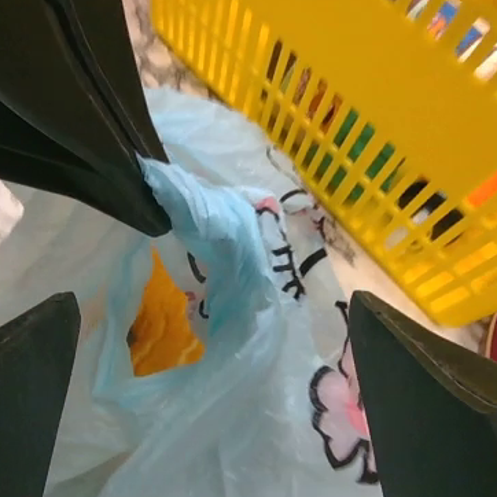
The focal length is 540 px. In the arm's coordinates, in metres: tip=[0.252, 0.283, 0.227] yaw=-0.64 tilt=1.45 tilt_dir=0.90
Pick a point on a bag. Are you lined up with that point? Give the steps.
Bag: at (209, 459)
Going straight down, the gripper lands at: (182, 367)
Offset right in the image ≈ 0.008 m
Offset up in the image ≈ -0.031 m
Image right, in the arm's axes = (cos(yaw), sin(yaw)) = (cos(-0.64), sin(-0.64)) = (0.802, -0.597)
Image up, in the arm's axes = (-sin(yaw), cos(yaw)) = (0.597, 0.802)
Move = offset right · image right + offset up · image up = 0.008 · (0.802, -0.597) + (-0.031) · (0.597, 0.802) = (-0.012, -0.030) m
Target = tip + move = (0.252, 0.283) + (-0.012, -0.030) = (0.240, 0.253) m
Length of the move = √((-0.012)² + (-0.030)²) = 0.032 m
Lined up (within 0.02 m)? 0.032 ≥ 0.02, so no
